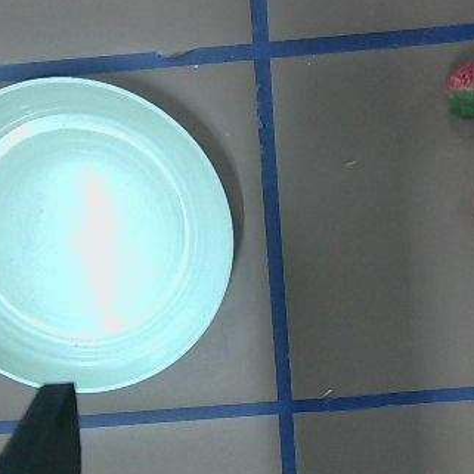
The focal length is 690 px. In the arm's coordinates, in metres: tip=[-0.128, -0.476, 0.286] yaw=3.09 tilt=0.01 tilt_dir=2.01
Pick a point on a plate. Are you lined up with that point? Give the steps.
Plate: at (73, 222)
Where the gripper would land: (262, 194)
Gap right in the image: about -0.120 m
Gap up in the image: about -0.014 m
Image right, in the arm's axes = (cos(yaw), sin(yaw)) = (cos(3.09), sin(3.09)) = (-0.999, 0.052)
Image up, in the arm's axes = (-sin(yaw), cos(yaw)) = (-0.052, -0.999)
Move = gap right * image right + gap up * image up = -0.120 * (-0.999, 0.052) + (-0.014) * (-0.052, -0.999) = (0.121, 0.008) m
Target = tip + move = (-0.128, -0.476) + (0.121, 0.008) = (-0.007, -0.468) m
Distance to move = sqrt(0.121^2 + 0.008^2) = 0.121 m
Lined up (within 0.02 m)? 0.121 >= 0.02, so no
